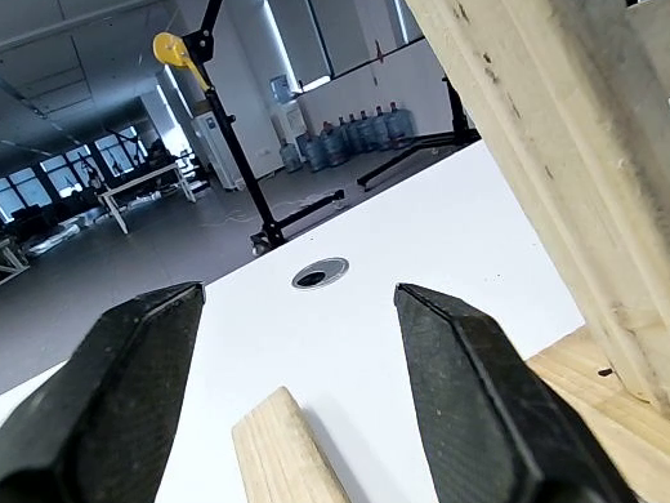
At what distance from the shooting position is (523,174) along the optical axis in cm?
11.0

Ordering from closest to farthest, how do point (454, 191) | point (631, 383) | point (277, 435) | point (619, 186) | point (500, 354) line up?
point (500, 354) < point (619, 186) < point (631, 383) < point (277, 435) < point (454, 191)

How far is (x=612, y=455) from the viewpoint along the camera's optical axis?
138 millimetres

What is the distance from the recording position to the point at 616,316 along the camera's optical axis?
0.12 meters

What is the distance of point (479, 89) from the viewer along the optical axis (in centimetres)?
10.2

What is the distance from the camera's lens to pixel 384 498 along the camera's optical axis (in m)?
0.16

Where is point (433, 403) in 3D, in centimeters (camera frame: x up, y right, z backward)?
(-3.0, 1.9, -7.8)

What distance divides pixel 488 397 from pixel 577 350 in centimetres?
13.4

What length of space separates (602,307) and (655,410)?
0.155 feet

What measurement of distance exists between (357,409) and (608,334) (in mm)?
124

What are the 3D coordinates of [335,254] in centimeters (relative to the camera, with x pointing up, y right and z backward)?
(-0.4, 0.0, -40.4)

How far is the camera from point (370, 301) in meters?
0.30

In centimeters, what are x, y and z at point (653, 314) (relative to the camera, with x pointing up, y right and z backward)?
(-1.6, 8.2, -10.6)

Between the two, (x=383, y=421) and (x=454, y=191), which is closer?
(x=383, y=421)

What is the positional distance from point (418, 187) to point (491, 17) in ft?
1.40

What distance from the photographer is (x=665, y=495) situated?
125 mm

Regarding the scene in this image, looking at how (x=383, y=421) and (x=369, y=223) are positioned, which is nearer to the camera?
(x=383, y=421)

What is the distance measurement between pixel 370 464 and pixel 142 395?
0.14 meters

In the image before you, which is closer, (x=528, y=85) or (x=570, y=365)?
(x=528, y=85)

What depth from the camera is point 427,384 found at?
82mm

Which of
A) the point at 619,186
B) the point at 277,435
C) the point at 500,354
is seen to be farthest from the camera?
the point at 277,435

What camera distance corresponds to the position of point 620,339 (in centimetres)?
12.4

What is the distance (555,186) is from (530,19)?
0.04 meters
